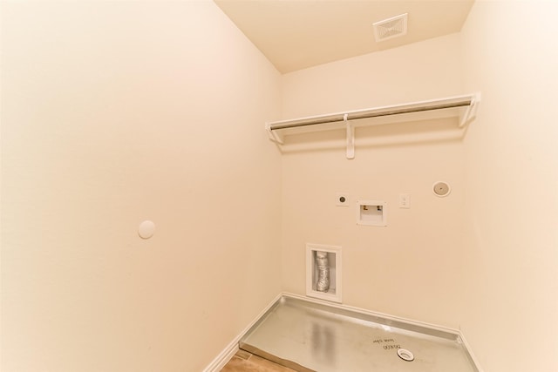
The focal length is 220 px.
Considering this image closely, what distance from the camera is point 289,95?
2223 mm

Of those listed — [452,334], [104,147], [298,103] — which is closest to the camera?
[104,147]

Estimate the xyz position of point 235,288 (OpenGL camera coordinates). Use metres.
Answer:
(-0.31, -0.73, -1.54)

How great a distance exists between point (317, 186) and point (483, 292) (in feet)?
4.26

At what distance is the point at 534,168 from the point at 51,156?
1733mm

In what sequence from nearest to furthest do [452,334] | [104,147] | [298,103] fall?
1. [104,147]
2. [452,334]
3. [298,103]

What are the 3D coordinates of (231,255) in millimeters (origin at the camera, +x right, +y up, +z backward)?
(-328, -481, -1495)

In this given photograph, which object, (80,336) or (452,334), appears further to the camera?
(452,334)

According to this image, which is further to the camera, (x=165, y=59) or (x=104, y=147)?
(x=165, y=59)

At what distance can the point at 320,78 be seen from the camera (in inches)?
81.8

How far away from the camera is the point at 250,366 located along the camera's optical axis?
141 cm

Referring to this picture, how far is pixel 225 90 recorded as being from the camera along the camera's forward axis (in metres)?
1.46

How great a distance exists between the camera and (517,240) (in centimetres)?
95

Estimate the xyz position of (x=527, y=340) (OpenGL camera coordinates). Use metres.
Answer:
(1.01, -0.63, -0.88)

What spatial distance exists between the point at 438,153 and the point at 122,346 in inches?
86.9

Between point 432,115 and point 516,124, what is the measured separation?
0.69 metres

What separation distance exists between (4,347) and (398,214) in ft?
6.89

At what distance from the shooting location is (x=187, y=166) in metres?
1.18

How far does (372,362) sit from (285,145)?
71.9 inches

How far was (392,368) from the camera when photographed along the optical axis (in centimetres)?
137

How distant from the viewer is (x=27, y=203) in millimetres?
651

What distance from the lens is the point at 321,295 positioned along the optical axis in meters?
2.01

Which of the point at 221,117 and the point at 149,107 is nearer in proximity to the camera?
the point at 149,107
